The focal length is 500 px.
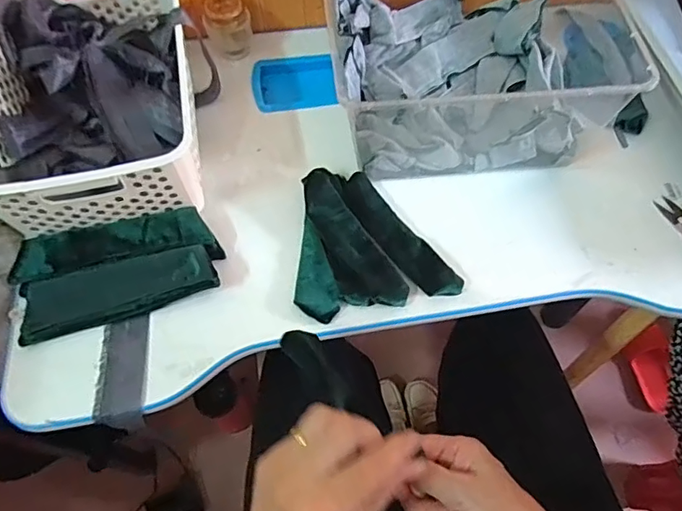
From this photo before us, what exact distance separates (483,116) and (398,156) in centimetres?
13.0

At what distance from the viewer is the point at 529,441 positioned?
61.1 centimetres

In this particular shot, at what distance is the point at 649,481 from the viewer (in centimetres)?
90.7

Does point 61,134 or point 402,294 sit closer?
point 402,294

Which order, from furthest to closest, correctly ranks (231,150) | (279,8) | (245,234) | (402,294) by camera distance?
1. (279,8)
2. (231,150)
3. (245,234)
4. (402,294)

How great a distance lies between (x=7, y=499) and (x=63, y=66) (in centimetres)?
96.3

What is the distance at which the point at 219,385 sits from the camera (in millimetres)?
918

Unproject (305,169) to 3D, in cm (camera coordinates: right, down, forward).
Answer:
(-4.1, -10.0, 58.7)

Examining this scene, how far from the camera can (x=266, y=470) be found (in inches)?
11.95

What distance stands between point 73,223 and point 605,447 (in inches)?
42.96

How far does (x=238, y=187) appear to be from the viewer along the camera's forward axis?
57.4cm

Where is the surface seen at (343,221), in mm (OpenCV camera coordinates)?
(3, -36, 523)

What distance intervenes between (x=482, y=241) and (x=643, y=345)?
82.0 cm

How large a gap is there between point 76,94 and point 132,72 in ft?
0.21

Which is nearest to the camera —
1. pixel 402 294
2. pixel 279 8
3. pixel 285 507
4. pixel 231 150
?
pixel 285 507

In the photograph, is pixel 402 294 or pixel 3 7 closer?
pixel 402 294

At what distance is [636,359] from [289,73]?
3.295 feet

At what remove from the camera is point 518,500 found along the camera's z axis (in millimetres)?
335

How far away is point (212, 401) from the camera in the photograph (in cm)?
92.0

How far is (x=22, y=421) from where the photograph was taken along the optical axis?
0.46 meters

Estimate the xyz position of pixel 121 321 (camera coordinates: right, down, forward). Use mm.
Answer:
(-211, 64, 501)

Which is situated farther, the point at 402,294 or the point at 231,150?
the point at 231,150

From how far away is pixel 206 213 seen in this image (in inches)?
21.72
